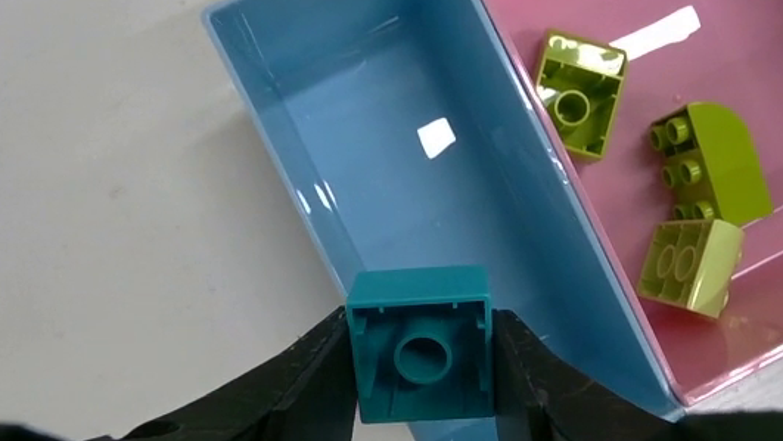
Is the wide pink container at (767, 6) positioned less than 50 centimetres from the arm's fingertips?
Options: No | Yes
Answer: Yes
